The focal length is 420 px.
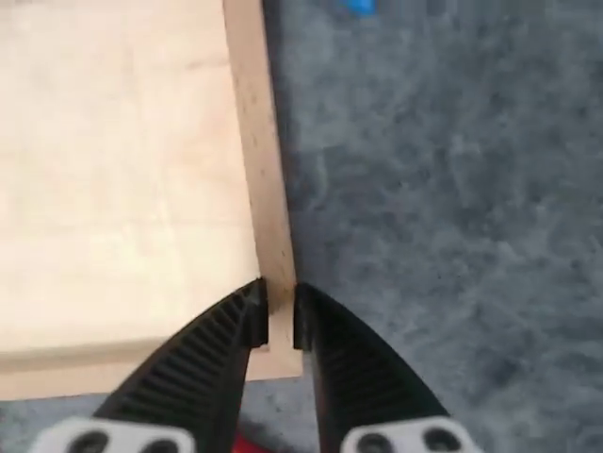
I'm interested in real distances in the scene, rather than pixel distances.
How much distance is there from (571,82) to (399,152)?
4.8 centimetres

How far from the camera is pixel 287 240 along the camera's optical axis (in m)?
0.123

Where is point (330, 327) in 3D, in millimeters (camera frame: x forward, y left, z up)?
(106, -5, -25)

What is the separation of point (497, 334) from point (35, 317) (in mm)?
144

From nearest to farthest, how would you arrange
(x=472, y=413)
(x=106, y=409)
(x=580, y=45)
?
(x=106, y=409) < (x=580, y=45) < (x=472, y=413)

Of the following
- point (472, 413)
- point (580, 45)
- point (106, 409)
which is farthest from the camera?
point (472, 413)

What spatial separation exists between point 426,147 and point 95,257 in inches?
4.04

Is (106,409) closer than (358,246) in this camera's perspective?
Yes

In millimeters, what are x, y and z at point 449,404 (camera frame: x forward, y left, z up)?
(135, -44, -56)

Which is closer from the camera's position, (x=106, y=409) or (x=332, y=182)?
(x=106, y=409)

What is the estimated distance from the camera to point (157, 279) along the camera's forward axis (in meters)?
0.129

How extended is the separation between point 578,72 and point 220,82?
9.6 cm

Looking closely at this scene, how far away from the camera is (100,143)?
0.399ft

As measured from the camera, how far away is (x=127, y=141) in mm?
121

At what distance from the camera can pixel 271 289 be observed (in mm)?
125

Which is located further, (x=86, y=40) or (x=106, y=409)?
(x=86, y=40)

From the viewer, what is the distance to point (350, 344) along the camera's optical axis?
0.327ft

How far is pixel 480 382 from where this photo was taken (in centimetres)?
13.2

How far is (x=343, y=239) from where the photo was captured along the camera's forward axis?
126mm

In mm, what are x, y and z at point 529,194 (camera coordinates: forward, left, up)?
(119, -61, 9)

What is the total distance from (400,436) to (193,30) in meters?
0.108

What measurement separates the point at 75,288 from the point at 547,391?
14.9 centimetres

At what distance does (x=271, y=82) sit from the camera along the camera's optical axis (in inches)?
4.57
